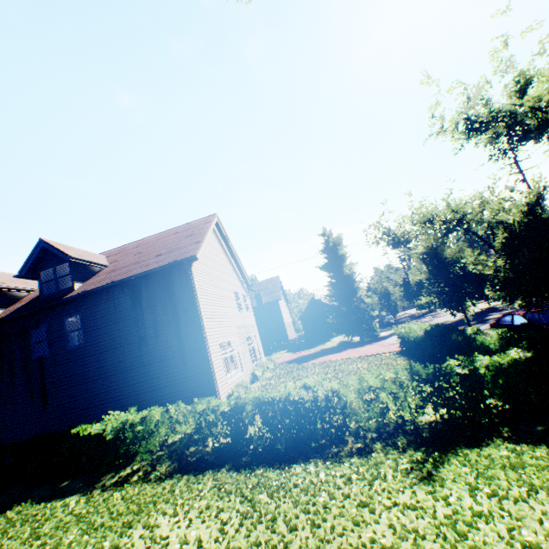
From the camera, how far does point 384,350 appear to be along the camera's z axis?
75.4 ft

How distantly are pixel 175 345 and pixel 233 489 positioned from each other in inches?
309

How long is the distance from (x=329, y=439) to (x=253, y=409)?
2221 mm

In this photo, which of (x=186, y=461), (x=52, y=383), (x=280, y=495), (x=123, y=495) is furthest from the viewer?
(x=52, y=383)

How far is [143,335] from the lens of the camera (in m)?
13.1

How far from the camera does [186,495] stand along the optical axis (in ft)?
19.7

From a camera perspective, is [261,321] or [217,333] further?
[261,321]

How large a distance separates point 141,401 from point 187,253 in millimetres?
7174

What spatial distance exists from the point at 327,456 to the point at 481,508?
10.3 feet

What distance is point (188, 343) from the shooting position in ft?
41.7

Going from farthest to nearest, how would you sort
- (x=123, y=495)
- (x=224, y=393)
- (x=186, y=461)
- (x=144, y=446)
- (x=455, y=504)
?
(x=224, y=393), (x=144, y=446), (x=186, y=461), (x=123, y=495), (x=455, y=504)

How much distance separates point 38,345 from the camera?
15223 millimetres

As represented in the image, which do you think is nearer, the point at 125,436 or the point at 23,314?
the point at 125,436

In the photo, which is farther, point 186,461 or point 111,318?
point 111,318

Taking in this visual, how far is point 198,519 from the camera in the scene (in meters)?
5.24

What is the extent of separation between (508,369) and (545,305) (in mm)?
23045

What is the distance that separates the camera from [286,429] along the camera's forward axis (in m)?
7.56

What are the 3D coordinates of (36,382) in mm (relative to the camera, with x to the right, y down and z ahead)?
(-11751, 5371, 13663)

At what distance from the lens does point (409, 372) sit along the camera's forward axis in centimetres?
771

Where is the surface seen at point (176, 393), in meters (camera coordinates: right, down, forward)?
(-4.42, 5.36, 12.43)

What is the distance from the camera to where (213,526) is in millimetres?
4961

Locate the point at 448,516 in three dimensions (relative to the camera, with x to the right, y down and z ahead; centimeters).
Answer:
(263, 367, 417)

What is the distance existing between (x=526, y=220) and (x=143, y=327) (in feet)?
51.9
